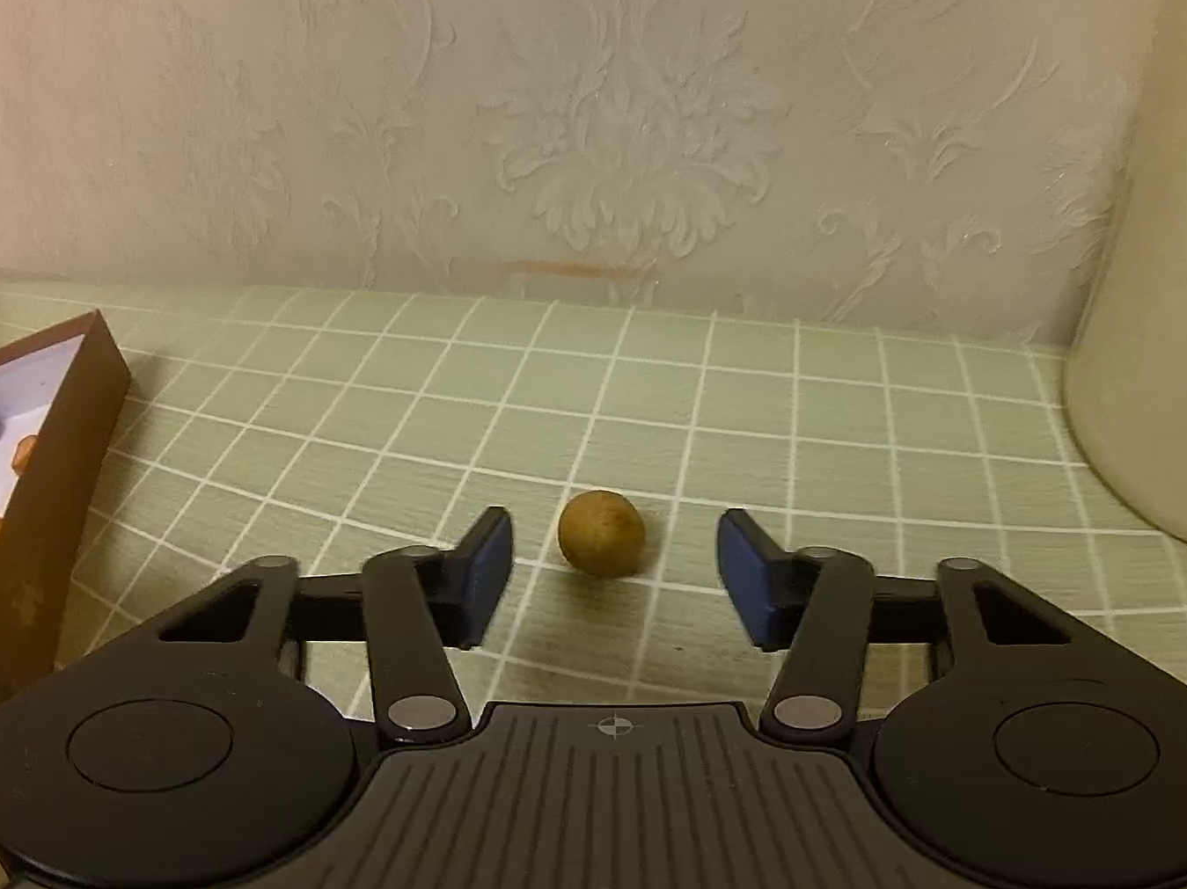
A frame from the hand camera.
width of the brownish-yellow round fruit at pixel [598, 525]?
=> Looks like 2.5 cm.
So how far away from us is the brownish-yellow round fruit at pixel [598, 525] in this picture?
=> Depth: 18.0 cm.
